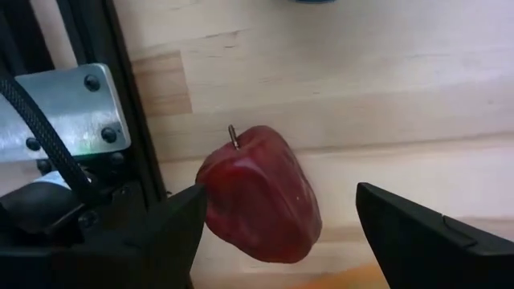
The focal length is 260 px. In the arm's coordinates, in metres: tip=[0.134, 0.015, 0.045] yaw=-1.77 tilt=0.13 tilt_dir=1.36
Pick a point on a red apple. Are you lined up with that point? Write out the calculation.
Red apple: at (261, 193)
Going straight down, the gripper lands at: (286, 160)
Error right in the image ≈ -0.011 m
Error up in the image ≈ -0.010 m
Image right, in the arm's axes = (cos(yaw), sin(yaw)) = (cos(-1.77), sin(-1.77)) = (-0.198, -0.980)
Image up, in the arm's axes = (-sin(yaw), cos(yaw)) = (0.980, -0.198)
Move = error right × image right + error up × image up = -0.011 × (-0.198, -0.980) + (-0.010) × (0.980, -0.198) = (-0.008, 0.013) m
New position = tip + move = (0.134, 0.015) + (-0.008, 0.013) = (0.126, 0.028) m
Distance to move = √((-0.008)² + 0.013²) = 0.015 m
Lined up (within 0.02 m)? 0.015 < 0.02, so yes
